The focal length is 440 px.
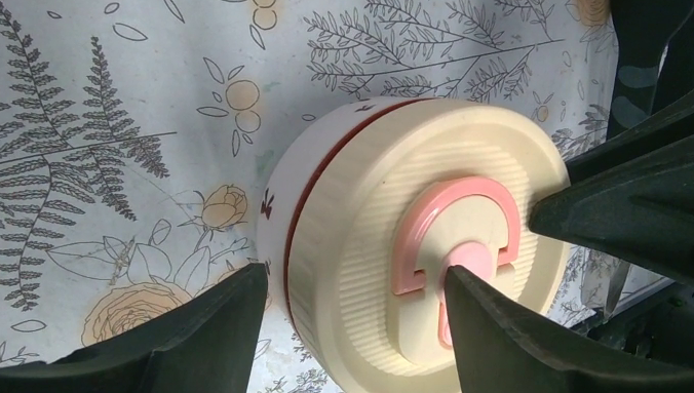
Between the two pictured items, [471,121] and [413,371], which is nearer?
[471,121]

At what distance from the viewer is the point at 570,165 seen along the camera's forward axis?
17.9 centimetres

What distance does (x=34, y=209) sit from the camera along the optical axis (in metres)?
0.146

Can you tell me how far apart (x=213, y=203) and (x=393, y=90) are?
93 mm

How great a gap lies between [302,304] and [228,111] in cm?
7.8

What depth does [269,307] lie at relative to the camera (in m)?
0.197

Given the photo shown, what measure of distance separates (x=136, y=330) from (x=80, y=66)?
9.6 centimetres

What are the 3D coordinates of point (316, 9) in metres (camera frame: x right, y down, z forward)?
(-0.012, -0.072, 0.175)

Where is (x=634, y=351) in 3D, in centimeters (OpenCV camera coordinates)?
(25.1, 13.5, 36.6)

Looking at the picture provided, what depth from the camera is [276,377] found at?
0.680 ft

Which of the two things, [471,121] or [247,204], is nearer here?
[471,121]

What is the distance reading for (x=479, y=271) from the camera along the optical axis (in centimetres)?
15.8

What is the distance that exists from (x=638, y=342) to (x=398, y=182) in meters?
0.355

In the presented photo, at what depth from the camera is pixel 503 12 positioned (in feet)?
0.722

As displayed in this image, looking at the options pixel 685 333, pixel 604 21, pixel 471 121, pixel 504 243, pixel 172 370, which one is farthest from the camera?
pixel 685 333

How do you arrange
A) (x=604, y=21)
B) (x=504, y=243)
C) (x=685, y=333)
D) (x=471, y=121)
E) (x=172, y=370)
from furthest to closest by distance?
(x=685, y=333) > (x=604, y=21) > (x=504, y=243) > (x=471, y=121) > (x=172, y=370)

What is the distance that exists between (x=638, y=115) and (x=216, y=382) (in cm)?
27.0

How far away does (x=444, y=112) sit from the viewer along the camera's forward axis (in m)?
0.137

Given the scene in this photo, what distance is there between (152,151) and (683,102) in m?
0.199

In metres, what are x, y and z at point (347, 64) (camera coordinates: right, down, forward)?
(0.000, -0.055, 0.186)

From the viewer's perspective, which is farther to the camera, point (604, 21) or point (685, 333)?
point (685, 333)

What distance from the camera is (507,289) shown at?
0.567ft

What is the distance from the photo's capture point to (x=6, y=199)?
5.58 inches
